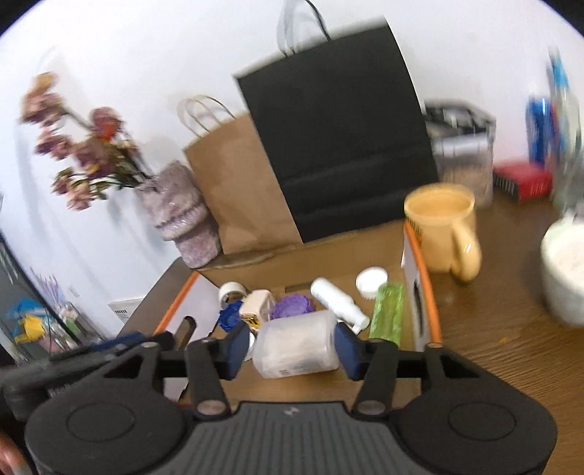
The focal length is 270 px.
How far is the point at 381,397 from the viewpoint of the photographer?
2.34 inches

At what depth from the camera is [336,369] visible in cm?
27.2

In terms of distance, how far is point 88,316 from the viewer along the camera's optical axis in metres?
1.441

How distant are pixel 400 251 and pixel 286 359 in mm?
202

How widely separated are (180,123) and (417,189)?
1.683ft

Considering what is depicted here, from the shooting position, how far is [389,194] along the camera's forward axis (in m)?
0.402

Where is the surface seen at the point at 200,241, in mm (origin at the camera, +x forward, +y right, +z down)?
(608, -216, -52)

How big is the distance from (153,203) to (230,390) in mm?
429

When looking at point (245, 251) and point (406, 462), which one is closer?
point (406, 462)

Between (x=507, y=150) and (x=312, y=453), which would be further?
(x=507, y=150)

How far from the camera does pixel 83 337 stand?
4.668 feet

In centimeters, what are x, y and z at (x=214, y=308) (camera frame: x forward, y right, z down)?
(42.6, -12.7, 7.3)

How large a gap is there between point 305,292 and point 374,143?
24.5cm

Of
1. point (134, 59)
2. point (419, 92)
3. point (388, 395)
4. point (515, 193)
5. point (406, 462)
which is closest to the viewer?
point (406, 462)

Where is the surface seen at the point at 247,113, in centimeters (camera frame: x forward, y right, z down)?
(43.3, -8.3, -27.0)

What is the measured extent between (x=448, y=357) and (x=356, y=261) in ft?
0.947

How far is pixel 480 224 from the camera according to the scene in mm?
349

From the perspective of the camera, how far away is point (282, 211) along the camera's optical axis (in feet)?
1.663

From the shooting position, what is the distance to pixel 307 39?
362 millimetres

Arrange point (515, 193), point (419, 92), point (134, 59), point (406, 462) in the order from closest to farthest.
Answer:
point (406, 462), point (515, 193), point (419, 92), point (134, 59)

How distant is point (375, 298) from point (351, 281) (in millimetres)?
54

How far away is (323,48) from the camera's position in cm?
29.4
